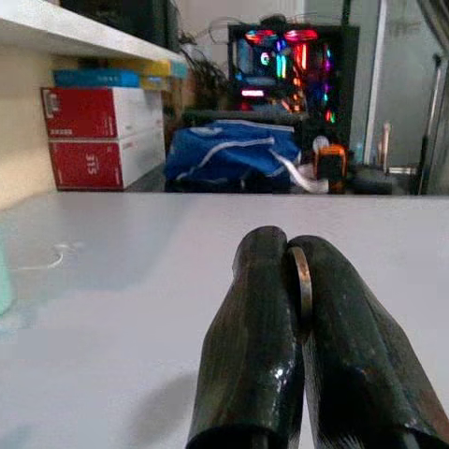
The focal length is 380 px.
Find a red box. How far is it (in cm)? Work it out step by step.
Position in the image: (110, 112)
Opposite edges: (102, 88), (102, 137)
Size in the image = 137 − 88 = 49 px
True size ≈ 9.9 cm
Depth = focal length × true size / size in the image = 380 × 9.9 / 49 = 76.8 cm
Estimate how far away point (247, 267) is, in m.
0.076
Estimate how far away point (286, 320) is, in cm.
6.2
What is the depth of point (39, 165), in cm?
76.6
